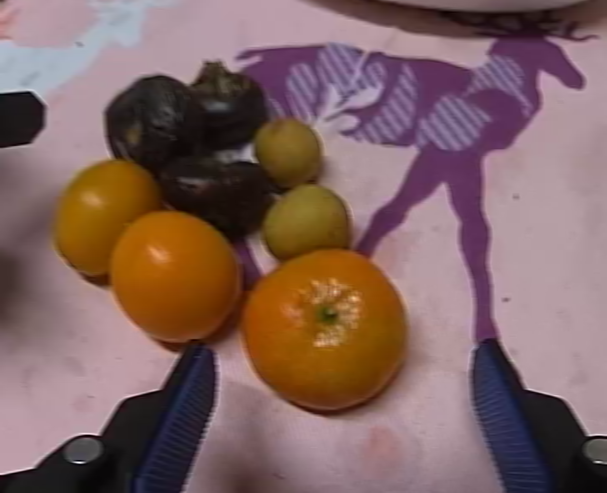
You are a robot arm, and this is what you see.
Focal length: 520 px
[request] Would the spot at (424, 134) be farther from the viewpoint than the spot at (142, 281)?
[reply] Yes
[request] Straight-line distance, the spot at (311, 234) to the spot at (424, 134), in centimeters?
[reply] Around 8 centimeters.
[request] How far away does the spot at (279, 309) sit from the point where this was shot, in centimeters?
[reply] 13 centimeters or so.
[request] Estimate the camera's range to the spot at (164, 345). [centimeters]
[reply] Approximately 16 centimeters.
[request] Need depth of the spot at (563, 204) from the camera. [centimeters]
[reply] About 17 centimeters from the camera.
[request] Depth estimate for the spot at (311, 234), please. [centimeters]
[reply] The spot at (311, 234) sits about 16 centimeters away.
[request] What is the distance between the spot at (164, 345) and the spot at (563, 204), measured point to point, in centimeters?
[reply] Somewhere around 15 centimeters.
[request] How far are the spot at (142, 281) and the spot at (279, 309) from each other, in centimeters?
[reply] roughly 4 centimeters
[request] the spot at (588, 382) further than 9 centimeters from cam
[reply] Yes
